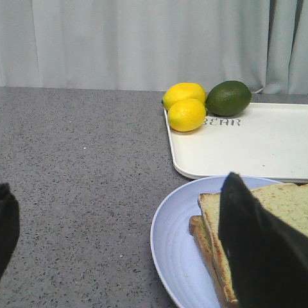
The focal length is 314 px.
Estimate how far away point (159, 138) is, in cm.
54.3
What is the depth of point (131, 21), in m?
0.680
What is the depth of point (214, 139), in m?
0.539
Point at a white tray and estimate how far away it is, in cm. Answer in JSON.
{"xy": [268, 137], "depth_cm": 54.7}
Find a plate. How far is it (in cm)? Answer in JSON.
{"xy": [178, 244], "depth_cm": 33.1}
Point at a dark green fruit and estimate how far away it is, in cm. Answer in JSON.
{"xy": [229, 97], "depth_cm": 58.6}
